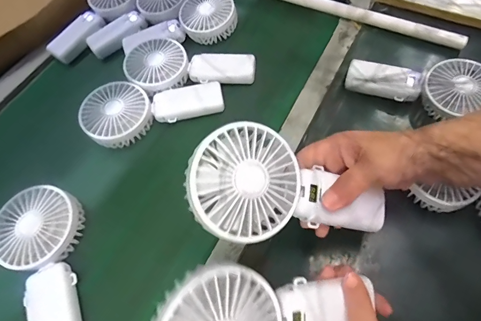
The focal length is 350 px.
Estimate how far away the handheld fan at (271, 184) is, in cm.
29.0
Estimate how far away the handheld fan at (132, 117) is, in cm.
48.4
